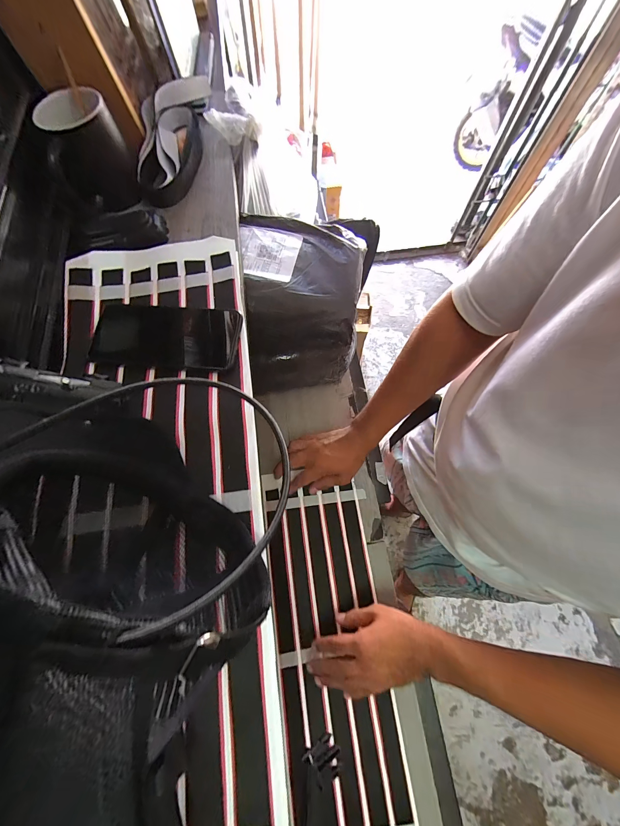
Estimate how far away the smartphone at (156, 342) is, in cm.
33.8
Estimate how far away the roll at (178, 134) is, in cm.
44.7
